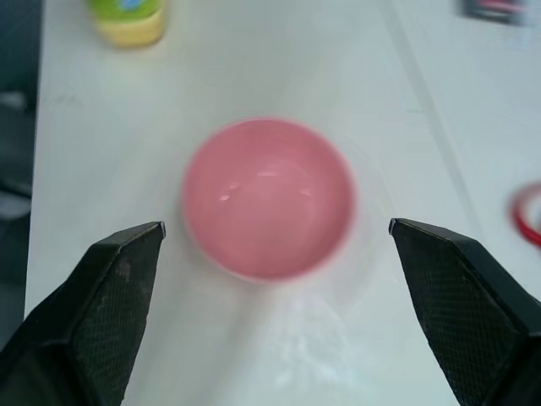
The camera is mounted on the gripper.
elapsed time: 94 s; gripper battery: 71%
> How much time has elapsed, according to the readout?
94 s
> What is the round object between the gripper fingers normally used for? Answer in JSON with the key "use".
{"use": "holding food or liquid"}
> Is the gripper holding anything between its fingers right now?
No, it's empty.
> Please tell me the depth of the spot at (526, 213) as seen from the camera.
31.5 cm
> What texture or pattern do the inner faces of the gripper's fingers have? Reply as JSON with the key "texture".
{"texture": "fine mesh-like grid"}
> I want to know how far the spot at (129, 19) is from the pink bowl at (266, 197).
20.8 cm
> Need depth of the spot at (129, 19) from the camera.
30.3 cm
